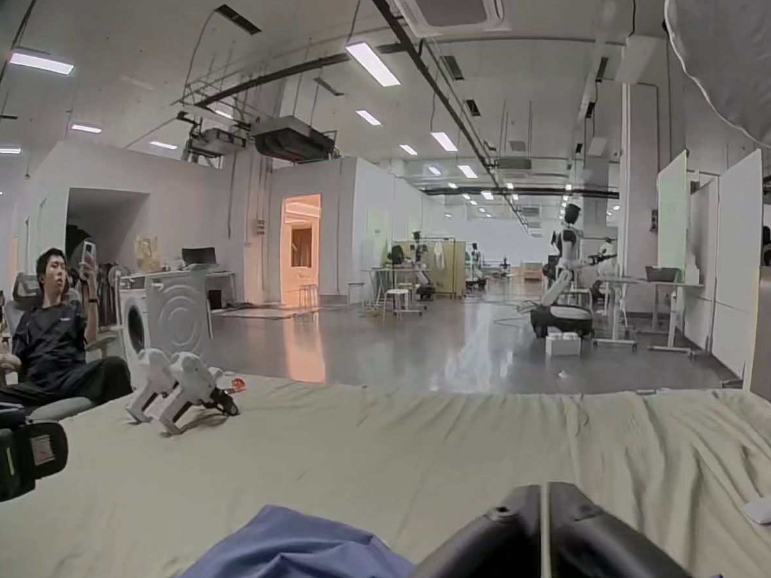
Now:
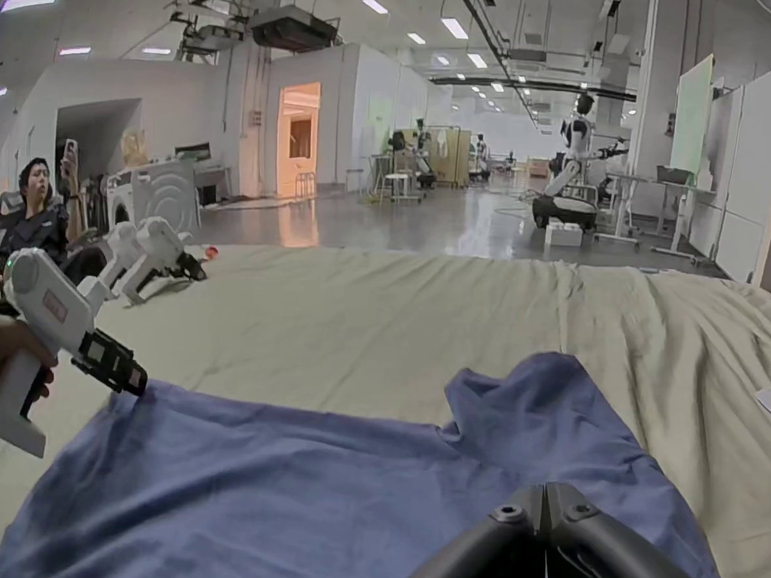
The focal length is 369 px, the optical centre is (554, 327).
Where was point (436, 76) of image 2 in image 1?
[429, 186]
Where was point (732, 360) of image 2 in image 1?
[724, 477]
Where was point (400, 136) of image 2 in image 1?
[398, 249]
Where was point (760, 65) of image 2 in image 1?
[732, 148]
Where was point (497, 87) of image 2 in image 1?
[487, 195]
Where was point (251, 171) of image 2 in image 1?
[255, 280]
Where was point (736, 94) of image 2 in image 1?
[712, 186]
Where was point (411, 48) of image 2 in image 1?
[404, 159]
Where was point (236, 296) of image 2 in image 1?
[275, 438]
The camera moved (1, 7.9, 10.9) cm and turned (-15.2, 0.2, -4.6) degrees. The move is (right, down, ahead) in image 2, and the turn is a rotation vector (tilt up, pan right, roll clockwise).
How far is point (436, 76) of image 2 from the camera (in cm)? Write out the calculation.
In image 1: (429, 186)
Lens distortion: too large to triangulate
Estimated depth ≈ 589.4 cm
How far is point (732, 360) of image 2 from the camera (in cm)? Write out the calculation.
In image 1: (724, 477)
Lens distortion: too large to triangulate
Estimated depth ≈ 52.1 cm
